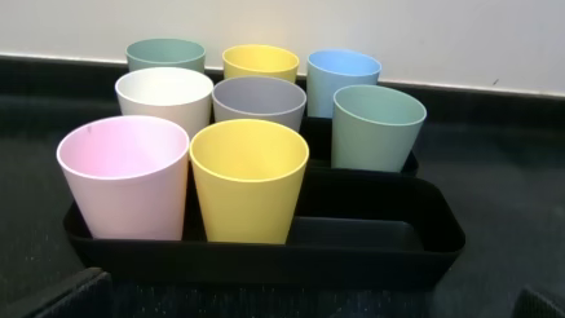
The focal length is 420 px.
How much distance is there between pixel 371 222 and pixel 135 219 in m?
0.194

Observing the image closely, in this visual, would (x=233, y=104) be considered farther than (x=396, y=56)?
No

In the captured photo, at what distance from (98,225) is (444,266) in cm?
22.0

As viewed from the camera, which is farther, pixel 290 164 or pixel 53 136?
pixel 53 136

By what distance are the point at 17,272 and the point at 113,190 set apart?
116 mm

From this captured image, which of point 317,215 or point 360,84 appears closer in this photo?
point 317,215

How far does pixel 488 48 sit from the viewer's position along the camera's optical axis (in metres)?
0.485

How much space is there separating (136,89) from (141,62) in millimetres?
43

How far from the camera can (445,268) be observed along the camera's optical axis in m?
0.275

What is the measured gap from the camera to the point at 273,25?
0.465 m

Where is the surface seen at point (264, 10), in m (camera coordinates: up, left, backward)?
(0.159, 0.019, -0.457)

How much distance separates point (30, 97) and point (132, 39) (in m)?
0.140

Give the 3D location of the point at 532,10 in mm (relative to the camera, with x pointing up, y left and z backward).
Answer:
(165, -279, -465)

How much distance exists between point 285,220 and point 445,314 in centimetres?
12.7

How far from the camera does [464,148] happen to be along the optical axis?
0.483 metres

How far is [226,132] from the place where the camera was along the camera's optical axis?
284 millimetres

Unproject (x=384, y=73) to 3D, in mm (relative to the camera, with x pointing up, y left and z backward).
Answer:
(101, -121, -497)

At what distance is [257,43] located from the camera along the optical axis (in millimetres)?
475

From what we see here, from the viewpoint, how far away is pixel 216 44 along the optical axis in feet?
1.558

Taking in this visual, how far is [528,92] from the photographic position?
514mm

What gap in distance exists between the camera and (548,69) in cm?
50.1

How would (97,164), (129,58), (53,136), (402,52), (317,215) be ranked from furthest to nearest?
(402,52)
(53,136)
(129,58)
(317,215)
(97,164)

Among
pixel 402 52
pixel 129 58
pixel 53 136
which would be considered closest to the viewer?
pixel 129 58
